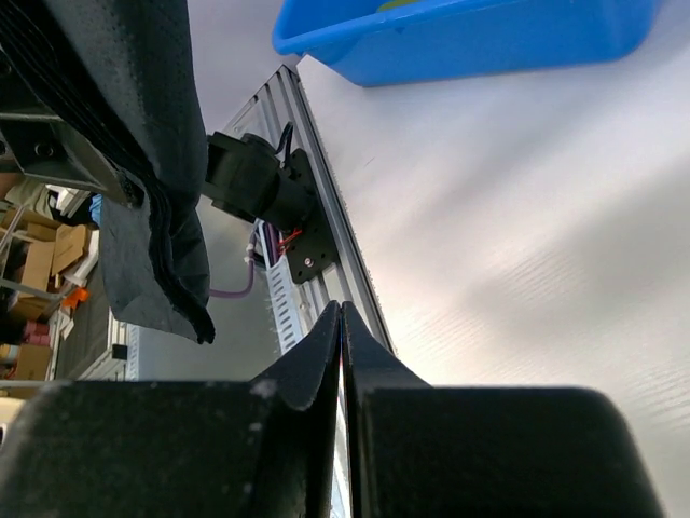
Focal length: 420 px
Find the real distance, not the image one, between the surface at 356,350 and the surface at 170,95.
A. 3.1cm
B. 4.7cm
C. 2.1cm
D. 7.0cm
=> D.
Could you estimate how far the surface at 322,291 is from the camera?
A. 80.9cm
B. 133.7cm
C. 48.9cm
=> C.
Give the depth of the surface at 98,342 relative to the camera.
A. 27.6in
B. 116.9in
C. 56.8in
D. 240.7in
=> B.
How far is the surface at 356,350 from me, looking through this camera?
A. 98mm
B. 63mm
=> A.
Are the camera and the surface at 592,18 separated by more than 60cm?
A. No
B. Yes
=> A.
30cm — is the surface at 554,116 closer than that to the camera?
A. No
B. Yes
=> A.
